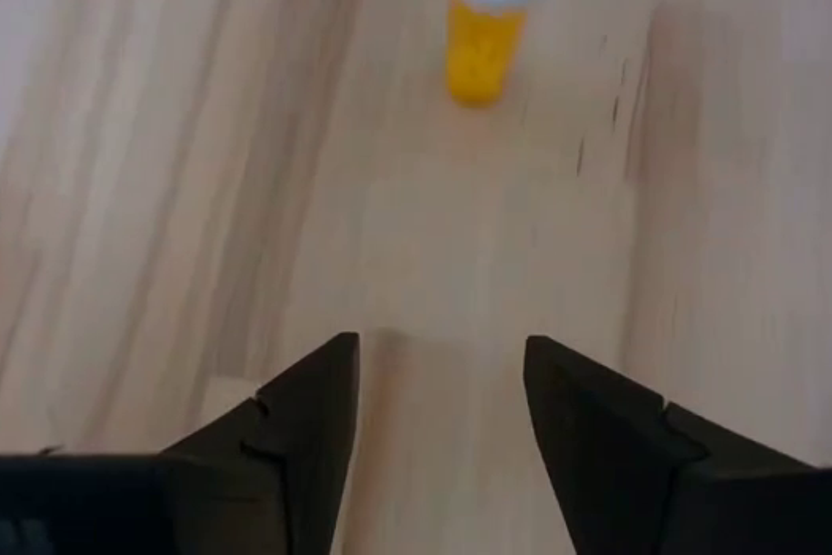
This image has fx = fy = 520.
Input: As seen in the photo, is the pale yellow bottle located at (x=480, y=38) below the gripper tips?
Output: No.
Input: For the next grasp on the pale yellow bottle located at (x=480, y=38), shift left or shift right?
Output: Right.
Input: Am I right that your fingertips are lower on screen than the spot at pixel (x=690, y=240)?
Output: Yes.
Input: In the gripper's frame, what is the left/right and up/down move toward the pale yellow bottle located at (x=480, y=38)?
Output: Right: 0.5 in; up: 2.7 in.
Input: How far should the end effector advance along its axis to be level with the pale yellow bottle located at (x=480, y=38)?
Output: 2.7 in.
